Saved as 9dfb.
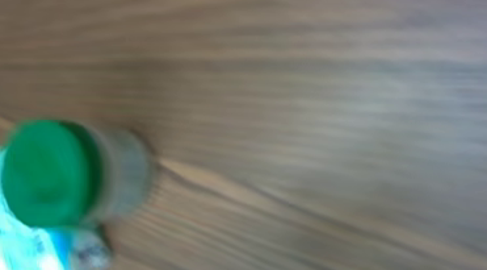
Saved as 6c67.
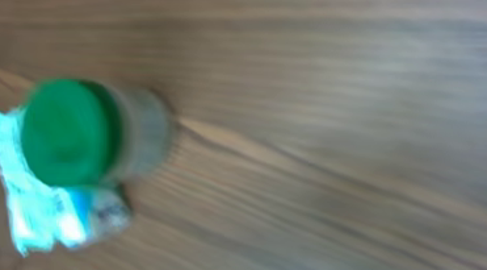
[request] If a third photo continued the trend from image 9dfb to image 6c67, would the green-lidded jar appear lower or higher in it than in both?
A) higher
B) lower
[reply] A
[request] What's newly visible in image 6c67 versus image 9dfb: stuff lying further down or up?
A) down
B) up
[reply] A
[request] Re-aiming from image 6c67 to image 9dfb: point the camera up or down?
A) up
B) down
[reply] A
